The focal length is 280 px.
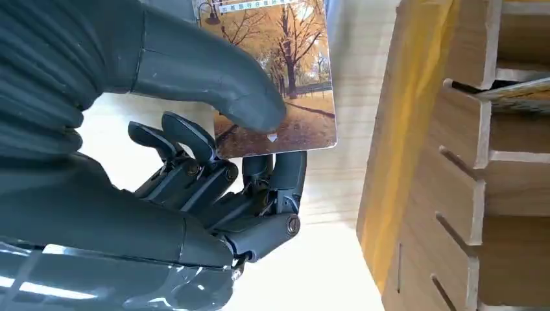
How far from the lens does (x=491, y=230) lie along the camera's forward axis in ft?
0.458

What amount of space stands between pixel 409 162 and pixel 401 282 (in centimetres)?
6.4

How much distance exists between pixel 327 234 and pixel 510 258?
123 mm

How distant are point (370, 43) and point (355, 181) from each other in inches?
3.72

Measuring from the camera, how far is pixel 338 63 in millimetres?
163

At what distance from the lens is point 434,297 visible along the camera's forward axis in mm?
116

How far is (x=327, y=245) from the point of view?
0.762 ft

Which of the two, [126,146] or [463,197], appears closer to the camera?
[463,197]

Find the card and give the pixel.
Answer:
[292,78]

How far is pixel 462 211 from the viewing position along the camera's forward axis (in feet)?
0.330

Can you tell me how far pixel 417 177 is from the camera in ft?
0.432

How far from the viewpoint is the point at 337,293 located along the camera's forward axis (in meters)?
0.258

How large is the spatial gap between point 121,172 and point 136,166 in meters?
0.011

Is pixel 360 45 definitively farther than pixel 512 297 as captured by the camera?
Yes

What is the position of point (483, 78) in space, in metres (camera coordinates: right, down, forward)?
(0.066, -0.025, 0.088)

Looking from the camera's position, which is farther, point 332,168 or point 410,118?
point 332,168

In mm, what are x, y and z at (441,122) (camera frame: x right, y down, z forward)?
(67, -14, 112)

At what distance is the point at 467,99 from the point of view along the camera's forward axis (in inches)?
3.82
